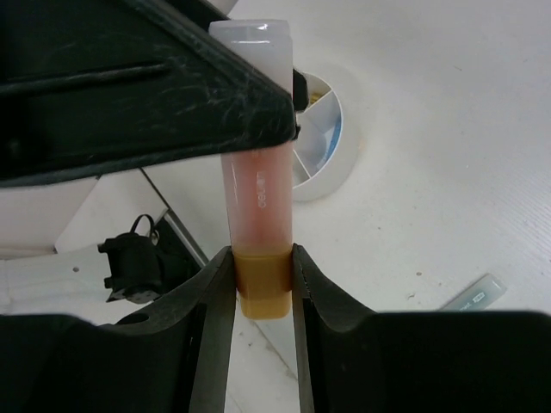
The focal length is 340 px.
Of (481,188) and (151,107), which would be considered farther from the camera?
(481,188)

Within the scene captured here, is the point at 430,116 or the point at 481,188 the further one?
the point at 430,116

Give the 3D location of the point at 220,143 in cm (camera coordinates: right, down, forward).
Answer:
(-1.6, -1.8, 9.4)

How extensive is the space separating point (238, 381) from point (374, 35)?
521mm

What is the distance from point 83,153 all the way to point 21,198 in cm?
66.4

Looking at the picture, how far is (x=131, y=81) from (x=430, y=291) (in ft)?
1.272

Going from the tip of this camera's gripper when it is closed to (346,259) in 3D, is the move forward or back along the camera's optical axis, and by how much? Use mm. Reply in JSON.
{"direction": "forward", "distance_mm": 287}

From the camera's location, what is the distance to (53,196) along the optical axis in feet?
2.146

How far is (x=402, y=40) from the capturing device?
0.448 metres

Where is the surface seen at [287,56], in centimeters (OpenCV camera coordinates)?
(0.3, -4.4, 9.8)

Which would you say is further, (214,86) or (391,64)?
(391,64)

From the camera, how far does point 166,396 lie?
0.060 metres

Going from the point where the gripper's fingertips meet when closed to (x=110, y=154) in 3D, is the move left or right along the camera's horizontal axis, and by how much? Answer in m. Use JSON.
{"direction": "left", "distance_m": 0.041}

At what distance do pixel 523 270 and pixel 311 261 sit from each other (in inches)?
13.28

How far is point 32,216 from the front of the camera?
25.63 inches

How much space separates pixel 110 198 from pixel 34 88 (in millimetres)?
638

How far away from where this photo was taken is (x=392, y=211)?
1.376ft

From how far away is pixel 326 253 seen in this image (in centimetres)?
45.0

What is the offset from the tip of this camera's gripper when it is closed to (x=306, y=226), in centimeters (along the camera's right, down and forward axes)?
(4.5, 0.5, 32.1)

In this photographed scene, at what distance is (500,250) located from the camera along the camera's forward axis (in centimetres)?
36.1

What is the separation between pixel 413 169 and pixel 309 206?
14.2cm

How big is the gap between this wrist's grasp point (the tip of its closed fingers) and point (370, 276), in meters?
0.303

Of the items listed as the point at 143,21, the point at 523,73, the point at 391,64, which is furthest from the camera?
the point at 391,64

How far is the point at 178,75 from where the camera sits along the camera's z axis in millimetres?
88

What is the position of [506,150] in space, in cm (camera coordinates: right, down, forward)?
(25.5, -6.5, 37.3)

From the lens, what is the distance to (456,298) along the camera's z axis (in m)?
0.372

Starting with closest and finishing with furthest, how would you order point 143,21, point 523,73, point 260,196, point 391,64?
point 143,21 < point 260,196 < point 523,73 < point 391,64
